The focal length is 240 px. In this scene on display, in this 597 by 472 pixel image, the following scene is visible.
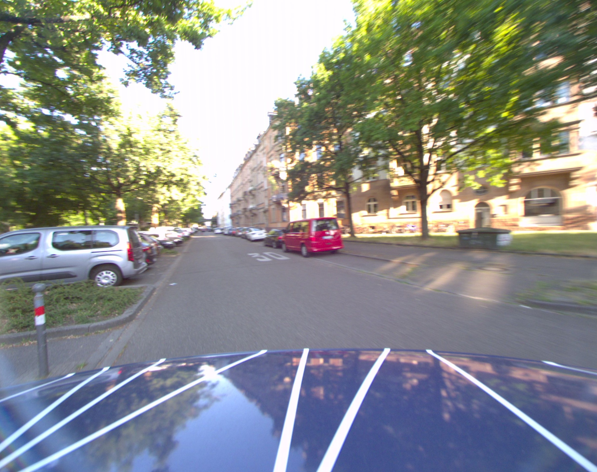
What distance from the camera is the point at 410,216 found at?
76.8 feet

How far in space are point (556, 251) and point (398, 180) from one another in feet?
53.2

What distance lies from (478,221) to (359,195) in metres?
11.2

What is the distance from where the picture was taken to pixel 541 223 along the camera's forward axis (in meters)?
18.4

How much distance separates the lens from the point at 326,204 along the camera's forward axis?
28.8m

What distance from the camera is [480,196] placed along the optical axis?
20.3 meters

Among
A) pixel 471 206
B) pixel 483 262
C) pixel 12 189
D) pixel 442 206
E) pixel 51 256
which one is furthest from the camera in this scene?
pixel 442 206

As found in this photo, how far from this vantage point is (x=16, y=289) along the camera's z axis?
16.2ft

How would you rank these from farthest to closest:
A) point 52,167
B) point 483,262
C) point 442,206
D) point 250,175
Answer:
point 250,175 → point 442,206 → point 52,167 → point 483,262

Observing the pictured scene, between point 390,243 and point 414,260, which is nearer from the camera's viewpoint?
point 414,260

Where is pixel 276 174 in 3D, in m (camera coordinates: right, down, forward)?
(-2.89, -8.30, 32.25)

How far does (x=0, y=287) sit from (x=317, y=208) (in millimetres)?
26009

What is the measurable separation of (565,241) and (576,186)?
37.6 ft

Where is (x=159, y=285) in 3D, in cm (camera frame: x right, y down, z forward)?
(-442, 157, 783)

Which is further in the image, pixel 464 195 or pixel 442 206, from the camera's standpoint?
pixel 442 206

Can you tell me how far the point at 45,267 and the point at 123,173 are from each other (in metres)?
9.82

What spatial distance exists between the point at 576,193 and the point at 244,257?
962 inches

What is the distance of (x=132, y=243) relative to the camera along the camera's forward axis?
755 centimetres

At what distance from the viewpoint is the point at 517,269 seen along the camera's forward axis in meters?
6.68

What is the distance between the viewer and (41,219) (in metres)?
20.8

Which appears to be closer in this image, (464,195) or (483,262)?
(483,262)

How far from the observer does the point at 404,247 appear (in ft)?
42.2

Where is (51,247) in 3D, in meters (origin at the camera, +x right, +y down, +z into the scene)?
(-6.27, 0.28, 6.35)
